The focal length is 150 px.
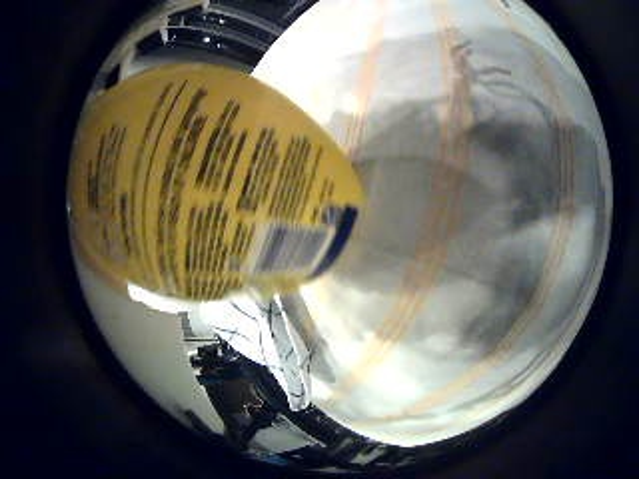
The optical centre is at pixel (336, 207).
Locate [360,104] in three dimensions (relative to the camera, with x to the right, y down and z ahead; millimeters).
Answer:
(12, -72, 100)

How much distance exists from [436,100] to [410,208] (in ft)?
0.21

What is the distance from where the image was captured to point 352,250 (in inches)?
3.63

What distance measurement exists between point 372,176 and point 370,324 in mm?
94

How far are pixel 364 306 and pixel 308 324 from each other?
0.247 feet

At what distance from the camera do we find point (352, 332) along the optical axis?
8.4cm

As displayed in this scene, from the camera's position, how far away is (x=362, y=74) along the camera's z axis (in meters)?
0.10

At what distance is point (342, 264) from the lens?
0.10m

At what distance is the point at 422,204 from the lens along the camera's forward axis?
0.227 feet

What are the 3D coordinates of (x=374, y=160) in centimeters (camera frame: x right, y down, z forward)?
(1.8, -2.4, 8.9)

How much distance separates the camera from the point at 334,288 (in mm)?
98

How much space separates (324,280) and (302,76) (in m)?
0.25

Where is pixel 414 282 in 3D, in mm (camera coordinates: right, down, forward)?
(36, 42, 66)

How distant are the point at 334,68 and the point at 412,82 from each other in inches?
3.99

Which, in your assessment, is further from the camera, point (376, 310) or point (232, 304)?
point (232, 304)

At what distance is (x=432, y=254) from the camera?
0.06m

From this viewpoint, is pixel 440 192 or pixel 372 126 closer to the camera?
pixel 440 192

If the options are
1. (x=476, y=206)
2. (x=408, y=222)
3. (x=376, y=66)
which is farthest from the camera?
(x=376, y=66)

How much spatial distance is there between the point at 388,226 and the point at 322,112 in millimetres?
117

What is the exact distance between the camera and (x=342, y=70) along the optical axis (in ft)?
0.39

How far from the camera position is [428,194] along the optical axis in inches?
2.66

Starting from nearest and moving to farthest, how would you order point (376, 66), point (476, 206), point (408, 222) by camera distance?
point (476, 206)
point (408, 222)
point (376, 66)

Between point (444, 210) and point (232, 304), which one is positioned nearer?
point (444, 210)
